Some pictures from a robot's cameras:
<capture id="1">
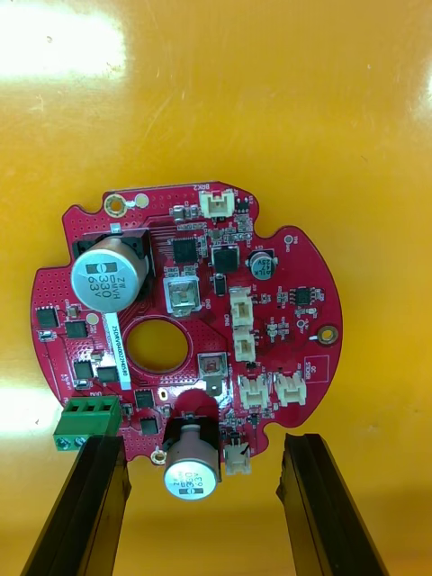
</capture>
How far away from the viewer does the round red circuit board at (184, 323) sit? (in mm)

It's roughly 101 millimeters from the lens.

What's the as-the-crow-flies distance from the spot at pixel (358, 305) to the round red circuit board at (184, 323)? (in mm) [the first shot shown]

Around 59 millimeters, point to point.

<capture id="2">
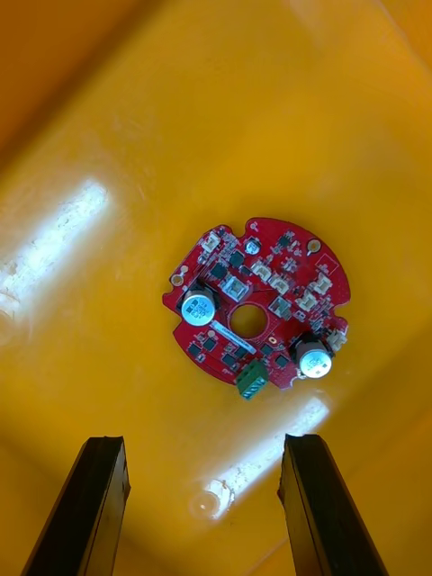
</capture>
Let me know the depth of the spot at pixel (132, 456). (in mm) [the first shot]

Roughly 118 millimeters from the viewpoint.

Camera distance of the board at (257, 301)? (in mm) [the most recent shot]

The board at (257, 301) sits about 179 millimeters away.

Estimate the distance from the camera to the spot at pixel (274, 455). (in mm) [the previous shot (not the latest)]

I'd estimate 133 millimeters.

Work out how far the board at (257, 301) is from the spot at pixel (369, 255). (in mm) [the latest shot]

My estimate is 67 millimeters.

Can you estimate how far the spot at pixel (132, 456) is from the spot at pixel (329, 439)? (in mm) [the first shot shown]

It comes to 74 millimeters.

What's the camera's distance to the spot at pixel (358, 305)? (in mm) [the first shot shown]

117 millimeters or so.

